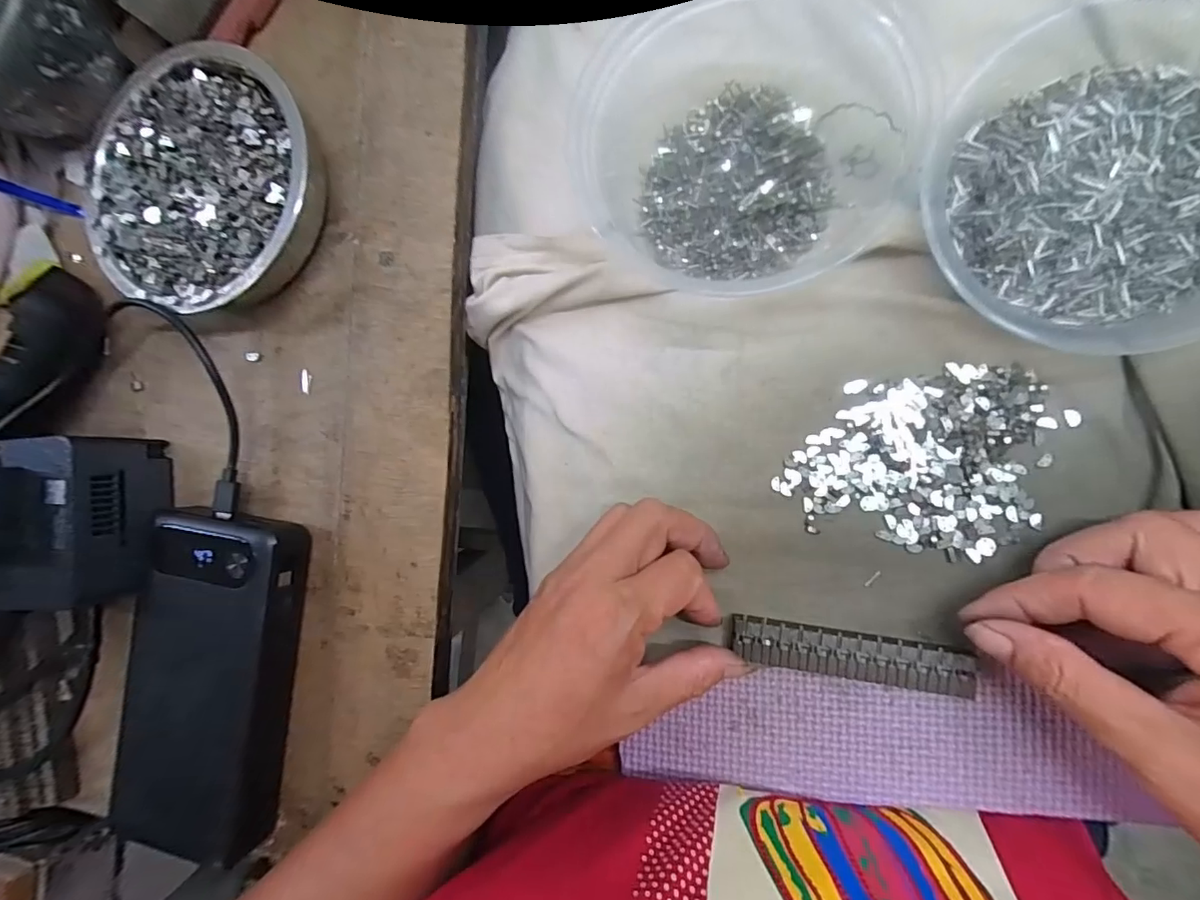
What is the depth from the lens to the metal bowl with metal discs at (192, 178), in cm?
24.1
